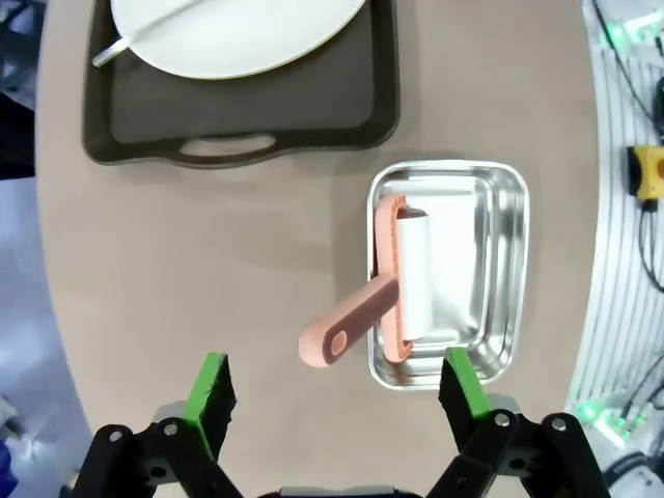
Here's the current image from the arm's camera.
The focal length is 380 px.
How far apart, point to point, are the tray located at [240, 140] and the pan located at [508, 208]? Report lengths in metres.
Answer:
0.237
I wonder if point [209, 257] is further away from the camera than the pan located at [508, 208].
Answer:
Yes.
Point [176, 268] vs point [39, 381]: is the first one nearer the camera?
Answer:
Yes.
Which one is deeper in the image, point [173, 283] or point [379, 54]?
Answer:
point [173, 283]
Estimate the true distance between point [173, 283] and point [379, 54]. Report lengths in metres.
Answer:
0.283
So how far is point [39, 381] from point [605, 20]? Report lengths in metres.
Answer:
2.283
